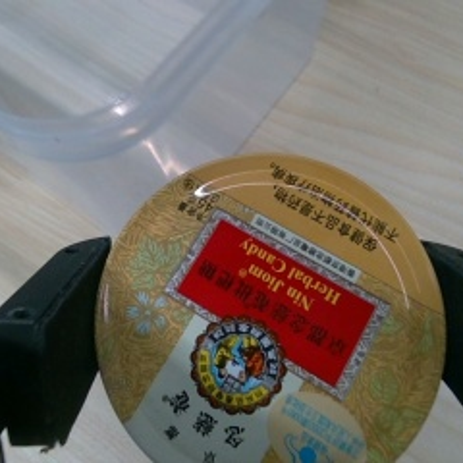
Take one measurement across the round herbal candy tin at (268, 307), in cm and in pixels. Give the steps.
Actual span ≈ 6.5 cm
Edge pixels: (99, 307), (440, 307)
Span in pixels = 440 − 99 = 341 px
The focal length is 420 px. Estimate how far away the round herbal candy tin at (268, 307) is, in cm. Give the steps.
Depth = focal length × actual span ÷ span in pixels = 420 × 6.5 ÷ 341 = 8.0 cm
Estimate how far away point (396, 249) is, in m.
0.081
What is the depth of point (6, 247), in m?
0.213
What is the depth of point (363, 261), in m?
0.080
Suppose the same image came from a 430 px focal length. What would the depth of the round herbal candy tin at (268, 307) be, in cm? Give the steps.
Depth = focal length × actual span ÷ span in pixels = 430 × 6.5 ÷ 341 = 8.2 cm
